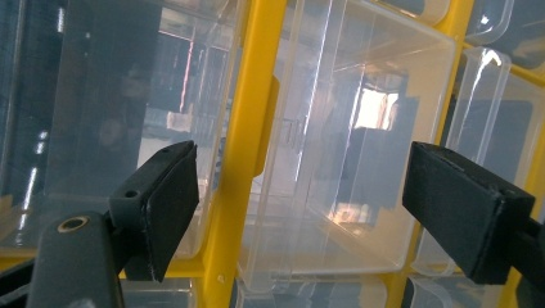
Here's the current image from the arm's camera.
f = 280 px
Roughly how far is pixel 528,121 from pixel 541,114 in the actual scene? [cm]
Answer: 0.8 centimetres
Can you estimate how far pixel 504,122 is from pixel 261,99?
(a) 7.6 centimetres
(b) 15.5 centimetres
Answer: (b) 15.5 centimetres
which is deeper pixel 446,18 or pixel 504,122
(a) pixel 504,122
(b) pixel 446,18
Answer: (a) pixel 504,122
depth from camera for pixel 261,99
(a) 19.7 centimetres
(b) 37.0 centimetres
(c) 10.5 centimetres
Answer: (c) 10.5 centimetres
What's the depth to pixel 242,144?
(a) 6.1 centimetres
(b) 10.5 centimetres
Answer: (b) 10.5 centimetres
